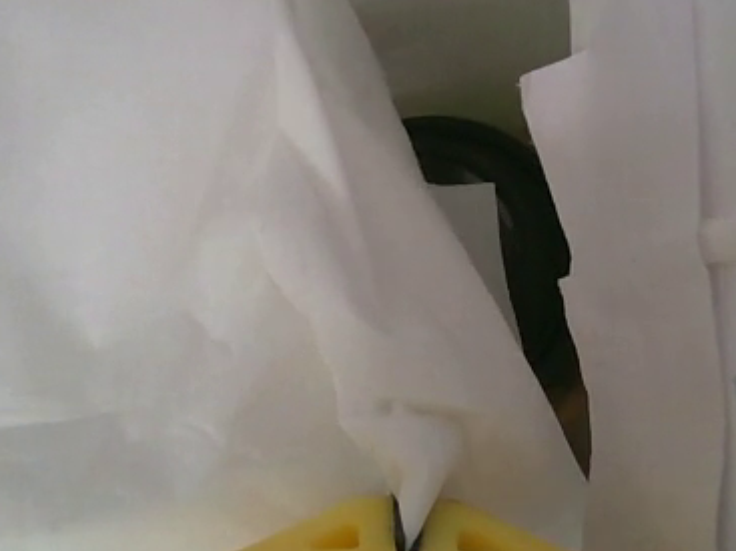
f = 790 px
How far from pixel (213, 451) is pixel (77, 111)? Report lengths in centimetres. 5.3 centimetres
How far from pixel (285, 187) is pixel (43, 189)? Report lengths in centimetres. 3.9 centimetres
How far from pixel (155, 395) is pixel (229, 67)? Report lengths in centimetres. 4.9 centimetres
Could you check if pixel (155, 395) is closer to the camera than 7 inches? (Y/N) Y
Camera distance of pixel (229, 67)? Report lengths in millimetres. 112 millimetres
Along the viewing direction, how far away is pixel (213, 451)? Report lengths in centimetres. 11.1 centimetres
